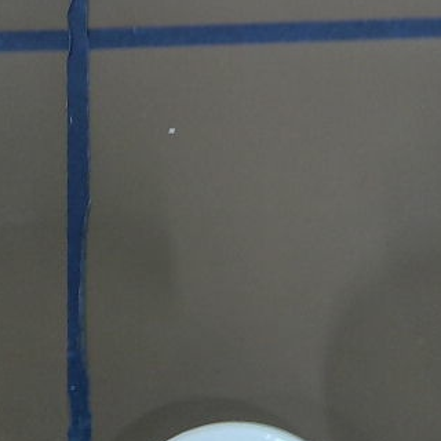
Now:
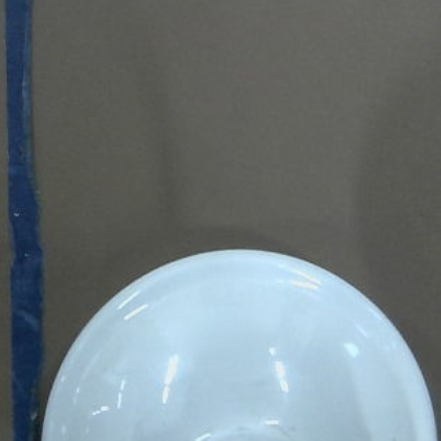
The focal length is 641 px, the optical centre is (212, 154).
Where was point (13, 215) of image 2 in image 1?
[70, 389]
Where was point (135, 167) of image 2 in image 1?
[160, 353]
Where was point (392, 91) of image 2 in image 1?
[347, 295]
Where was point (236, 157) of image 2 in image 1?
[234, 346]
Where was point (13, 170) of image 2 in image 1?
[71, 355]
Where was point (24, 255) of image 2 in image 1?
[78, 420]
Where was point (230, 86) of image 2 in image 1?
[229, 292]
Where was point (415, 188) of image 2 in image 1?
[365, 368]
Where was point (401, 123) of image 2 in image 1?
[354, 319]
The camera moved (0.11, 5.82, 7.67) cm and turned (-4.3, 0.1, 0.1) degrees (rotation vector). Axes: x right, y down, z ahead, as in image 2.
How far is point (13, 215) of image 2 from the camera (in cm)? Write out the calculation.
Match in image 1: (70, 389)
Lens distortion: small
With the camera's turn undone = (70, 389) rotated by (4.3, -0.1, -0.1) degrees = (73, 336)
Shift in y = 336 − 215 = 121 px
Pixels from centre = 336 − 154 = 182 px
Depth = (focal length × move down − pixels from centre × move ahead) ÷ shift = (641 × 5.82 − 182 × 7.67) ÷ 121 = (3730.62 − 1395.94) ÷ 121 = 2334.68 ÷ 121 = 19.3 cm
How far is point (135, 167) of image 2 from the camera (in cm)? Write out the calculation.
Match in image 1: (160, 353)
Lens distortion: small
With the camera's turn undone = (160, 353) rotated by (4.3, -0.1, -0.1) degrees = (160, 301)
Shift in y = 301 − 167 = 134 px
Pixels from centre = 301 − 154 = 147 px
Depth = (focal length × move down − pixels from centre × move ahead) ÷ shift = (641 × 5.82 − 147 × 7.67) ÷ 134 = (3730.62 − 1127.49) ÷ 134 = 2603.13 ÷ 134 = 19.4 cm
